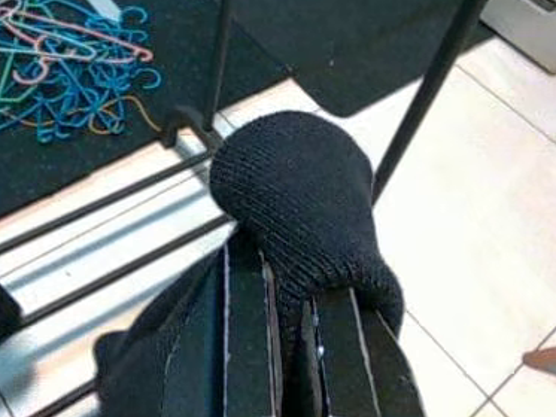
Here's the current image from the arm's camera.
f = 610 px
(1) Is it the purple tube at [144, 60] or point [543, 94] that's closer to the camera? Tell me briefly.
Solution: I can't tell, because I don't see any purple tube.
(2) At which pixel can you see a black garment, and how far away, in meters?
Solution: [294, 183], 0.098 m
